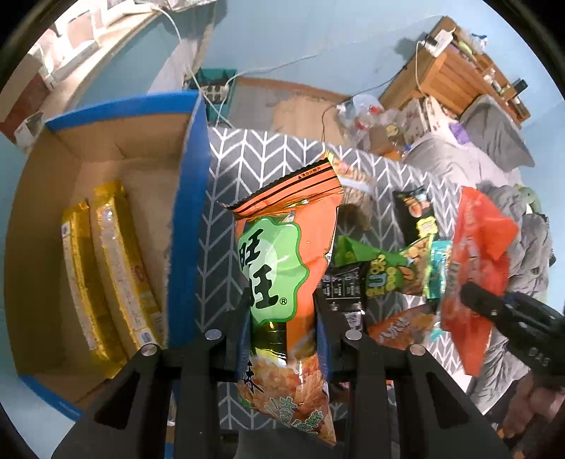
Given the point at (290, 238) and the point at (349, 123), return the one closer to the camera. Tell me briefly.
Answer: The point at (290, 238), by the look of it.
In terms of distance from the camera, does the point at (158, 183) exceed the point at (328, 120)? Write 1 for yes and 0 for no.
Answer: 0
Estimate depth: the point at (159, 172). Tell me briefly.
Answer: That's 0.228 m.
Tell which is farther away: the point at (248, 375) or the point at (339, 79). Tell me briefly.
Answer: My answer is the point at (339, 79).
